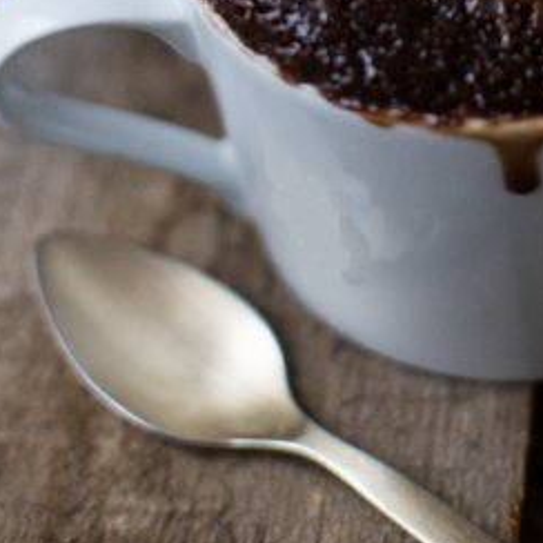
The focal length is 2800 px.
How far does the mug handle at x=92, y=10 lie from the point of view of this shot?
The mug handle at x=92, y=10 sits about 35.7 centimeters away.
How far does the spoon bowl at x=170, y=350 lie from the point of view of this shot?
The spoon bowl at x=170, y=350 sits about 37.8 centimeters away.
How far does the white mug at x=448, y=190 lie from the point of view of this shot?
The white mug at x=448, y=190 sits about 34.3 centimeters away.
How far does point x=116, y=339 lie from the point of view of this shot?
Point x=116, y=339 sits about 37.9 centimeters away.
How far does point x=432, y=412 lie from the point of view of this shot?
Point x=432, y=412 sits about 37.6 centimeters away.
How far does point x=179, y=214 lie from the point of view of this shot?
Point x=179, y=214 sits about 39.9 centimeters away.
How far does point x=314, y=3 lie from the point of view of this shot?
34.1 centimeters from the camera.
